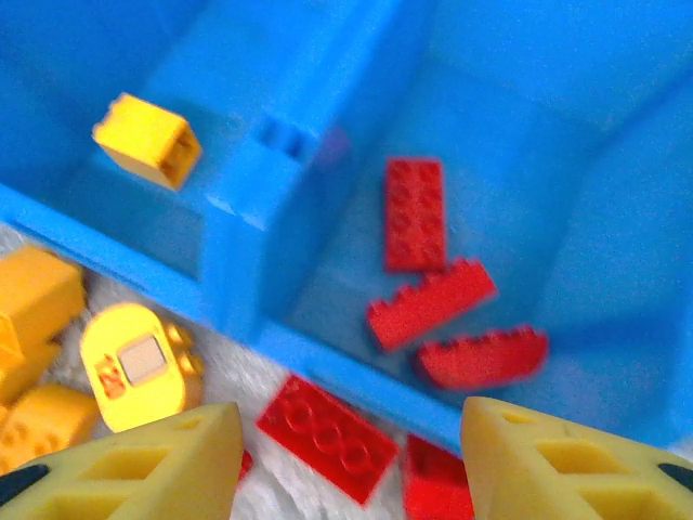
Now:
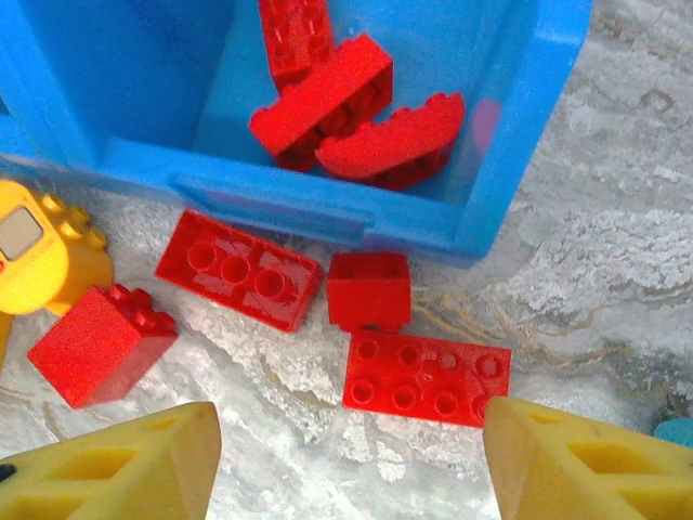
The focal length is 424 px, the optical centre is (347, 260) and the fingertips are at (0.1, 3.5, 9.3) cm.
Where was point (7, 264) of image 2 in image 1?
[127, 388]
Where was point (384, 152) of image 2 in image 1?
[475, 371]
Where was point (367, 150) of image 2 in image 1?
[462, 366]
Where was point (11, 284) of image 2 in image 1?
[126, 407]
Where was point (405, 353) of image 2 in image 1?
out of view
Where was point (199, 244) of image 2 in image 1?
[298, 403]
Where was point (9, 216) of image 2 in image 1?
[139, 342]
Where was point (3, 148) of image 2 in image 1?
[167, 302]
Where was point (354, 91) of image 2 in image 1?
[461, 311]
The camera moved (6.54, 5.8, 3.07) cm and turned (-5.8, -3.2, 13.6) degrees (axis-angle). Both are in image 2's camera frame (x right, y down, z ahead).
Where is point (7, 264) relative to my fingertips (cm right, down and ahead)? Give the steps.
Same point in image 1: (127, 388)
Lens distortion: small
Corrected for the turn = (127, 388) rotated by (5.8, 3.2, -13.6) degrees = (191, 383)
Disparity in x = 191 - 7 = 184 px
Pixels from centre = 191 - 347 = -156 px
Depth = (focal length × move right - pixels from centre × move ahead) / disparity = (424 × 6.54 - (-156) × 3.07) / 184 = (2772.96 - (-478.92)) / 184 = 3251.88 / 184 = 17.7 cm
Right of the camera ≈ -14.4 cm
Down from the camera ≈ 0.2 cm
From the fingertips = (right, down, depth) - fingertips = (-14.4, 0.2, 17.7) - (0.1, 3.5, 9.3) = (-14.5, -3.3, 8.4) cm
Is that point where the fingertips would close? no
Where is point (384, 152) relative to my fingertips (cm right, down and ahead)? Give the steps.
Same point in image 1: (475, 371)
Lens distortion: small
Corrected for the turn = (475, 371) rotated by (5.8, 3.2, -13.6) degrees = (516, 293)
Disparity in y = 293 - 152 = 141 px
Pixels from centre = 293 - 260 = 33 px
Depth = (focal length × move down - pixels from centre × move ahead) / disparity = (424 × 5.8 - 33 × 3.07) / 141 = (2459.2 - 101.31) / 141 = 2357.89 / 141 = 16.7 cm
Right of the camera = (x - centre x) × depth / focal length = (384 - 347) × 16.7 / 424 = 1.5 cm
Down from the camera = (y - centre y) × depth / focal length = (152 - 260) × 16.7 / 424 = -4.3 cm
From the fingertips = (right, down, depth) - fingertips = (1.5, -4.3, 16.7) - (0.1, 3.5, 9.3) = (1.4, -7.8, 7.4) cm
Is that point where the fingertips would close? no
